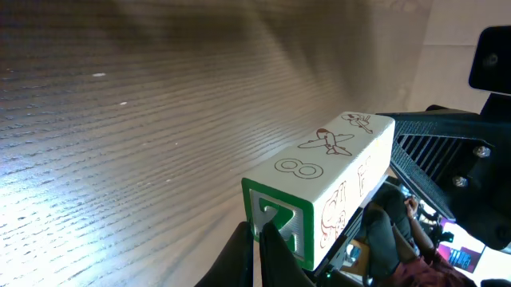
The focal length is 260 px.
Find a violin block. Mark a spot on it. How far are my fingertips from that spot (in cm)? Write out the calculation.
Where the fingertips would meet: at (254, 235), depth ~ 9.5 cm
Violin block: at (307, 186), depth ~ 9.3 cm
Forward = object depth - fingertip depth = 9.3 - 9.5 = -0.2 cm
Right of the fingertips ~ 1.9 cm
Down from the fingertips ~ -1.8 cm
Distance = sqrt(forward**2 + right**2 + down**2) = sqrt((-0.2)**2 + 1.9**2 + (-1.8)**2) = 2.6 cm
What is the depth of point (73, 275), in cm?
13.7
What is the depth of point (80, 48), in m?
0.114
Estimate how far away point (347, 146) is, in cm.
11.7
